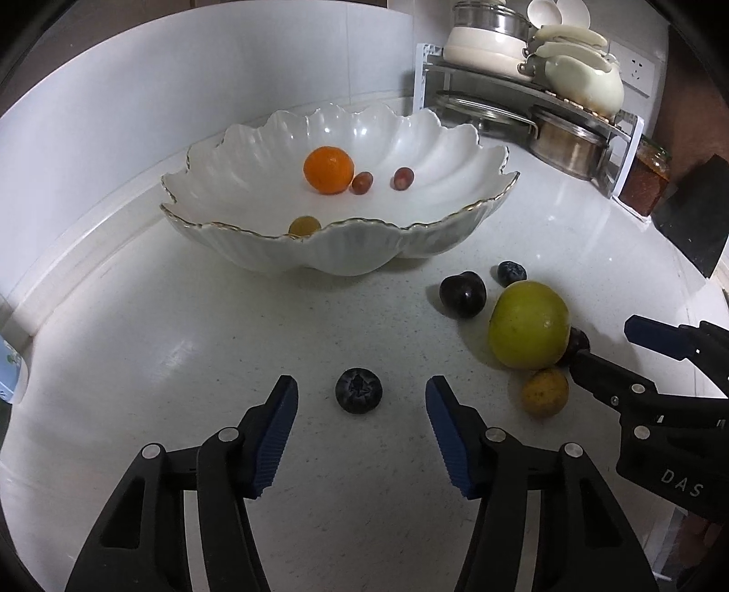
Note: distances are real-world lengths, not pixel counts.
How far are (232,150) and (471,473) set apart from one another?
12.48 inches

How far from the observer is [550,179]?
0.319 metres

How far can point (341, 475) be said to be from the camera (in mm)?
112

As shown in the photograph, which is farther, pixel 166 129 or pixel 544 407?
pixel 166 129

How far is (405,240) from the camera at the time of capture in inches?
5.04

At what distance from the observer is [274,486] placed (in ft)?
0.354

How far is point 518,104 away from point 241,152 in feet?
1.934

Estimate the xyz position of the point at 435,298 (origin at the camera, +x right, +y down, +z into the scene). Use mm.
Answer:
(48, -7, 176)

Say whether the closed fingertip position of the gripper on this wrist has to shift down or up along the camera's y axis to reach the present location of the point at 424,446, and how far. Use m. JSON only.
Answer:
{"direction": "down", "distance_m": 0.030}

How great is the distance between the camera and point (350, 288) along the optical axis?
183mm

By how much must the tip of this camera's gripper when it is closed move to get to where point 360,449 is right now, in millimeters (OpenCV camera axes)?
(0, 31, -10)

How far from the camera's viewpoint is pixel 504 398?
0.133 meters

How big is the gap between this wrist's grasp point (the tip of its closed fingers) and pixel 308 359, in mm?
35

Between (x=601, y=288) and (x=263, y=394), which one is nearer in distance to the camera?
(x=263, y=394)

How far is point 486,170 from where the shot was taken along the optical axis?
0.644ft

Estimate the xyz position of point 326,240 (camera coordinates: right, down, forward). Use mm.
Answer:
(-14, -29, 114)

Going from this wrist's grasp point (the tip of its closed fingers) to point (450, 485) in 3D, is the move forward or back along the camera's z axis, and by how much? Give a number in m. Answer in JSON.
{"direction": "back", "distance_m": 0.023}

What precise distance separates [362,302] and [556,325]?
0.113m

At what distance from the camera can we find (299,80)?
0.963 ft

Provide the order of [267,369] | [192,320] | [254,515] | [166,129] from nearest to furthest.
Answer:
1. [254,515]
2. [267,369]
3. [192,320]
4. [166,129]

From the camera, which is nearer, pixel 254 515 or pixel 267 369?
pixel 254 515

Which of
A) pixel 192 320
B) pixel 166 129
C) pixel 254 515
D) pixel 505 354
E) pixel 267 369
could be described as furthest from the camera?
pixel 166 129

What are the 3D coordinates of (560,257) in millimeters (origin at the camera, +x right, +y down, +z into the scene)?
(181, -47, 205)

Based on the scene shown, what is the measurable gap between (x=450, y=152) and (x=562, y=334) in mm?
215

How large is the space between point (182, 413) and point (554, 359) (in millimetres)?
202

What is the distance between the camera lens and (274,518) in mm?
98

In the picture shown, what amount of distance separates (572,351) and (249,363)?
0.186 meters
